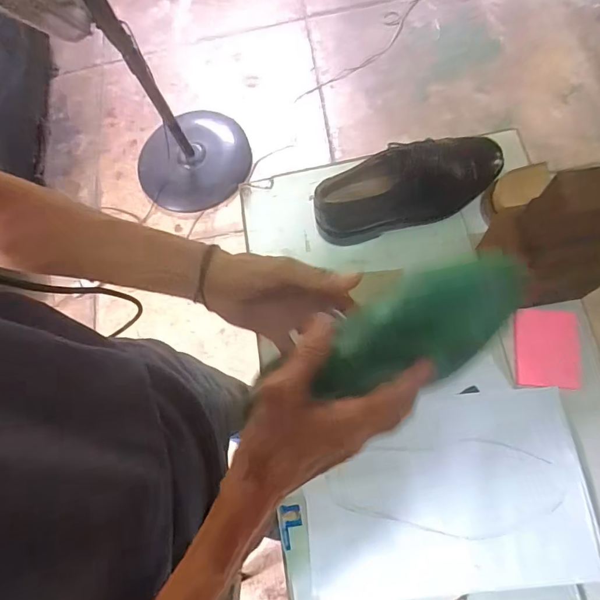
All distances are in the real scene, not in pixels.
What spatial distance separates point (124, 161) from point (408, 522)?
1.614 meters

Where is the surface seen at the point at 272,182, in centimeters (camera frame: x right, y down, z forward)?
(-4.4, -19.0, 70.0)

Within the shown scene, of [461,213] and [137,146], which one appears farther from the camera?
[137,146]

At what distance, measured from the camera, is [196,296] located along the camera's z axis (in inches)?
15.66

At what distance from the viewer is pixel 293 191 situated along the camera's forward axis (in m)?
0.685

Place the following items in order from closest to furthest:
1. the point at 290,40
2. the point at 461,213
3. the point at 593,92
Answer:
the point at 461,213, the point at 593,92, the point at 290,40

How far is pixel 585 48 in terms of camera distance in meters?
1.673

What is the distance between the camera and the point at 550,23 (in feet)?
5.798

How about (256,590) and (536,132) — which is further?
(536,132)

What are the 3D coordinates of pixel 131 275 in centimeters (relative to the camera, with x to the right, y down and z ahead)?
(-14.7, -2.2, 38.0)

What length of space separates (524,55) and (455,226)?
4.949 feet

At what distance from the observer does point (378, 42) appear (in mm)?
1747

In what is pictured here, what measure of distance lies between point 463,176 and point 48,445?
1.945ft

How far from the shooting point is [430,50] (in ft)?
5.770

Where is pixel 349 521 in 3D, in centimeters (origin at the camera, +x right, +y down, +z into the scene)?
(6.0, 27.1, 53.2)

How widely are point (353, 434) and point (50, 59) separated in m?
2.125

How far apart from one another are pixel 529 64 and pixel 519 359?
63.13 inches

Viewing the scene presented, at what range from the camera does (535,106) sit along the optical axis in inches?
62.40

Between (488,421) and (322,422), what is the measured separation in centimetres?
33.7

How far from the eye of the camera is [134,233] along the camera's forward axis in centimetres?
37.2

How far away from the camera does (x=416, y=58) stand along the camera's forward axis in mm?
1741

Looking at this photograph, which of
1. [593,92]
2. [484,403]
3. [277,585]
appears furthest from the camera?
[593,92]

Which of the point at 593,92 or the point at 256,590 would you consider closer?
the point at 256,590
